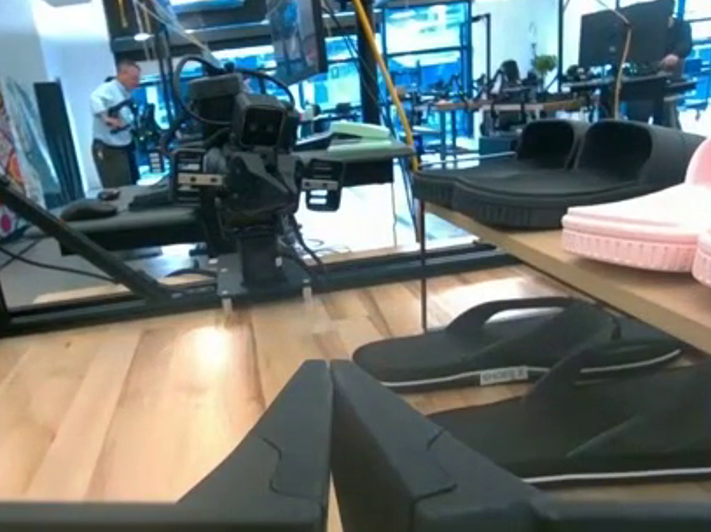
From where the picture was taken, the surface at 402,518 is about 64 millimetres away.
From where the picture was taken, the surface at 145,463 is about 419 millimetres away.
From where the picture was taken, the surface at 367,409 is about 83 millimetres away.
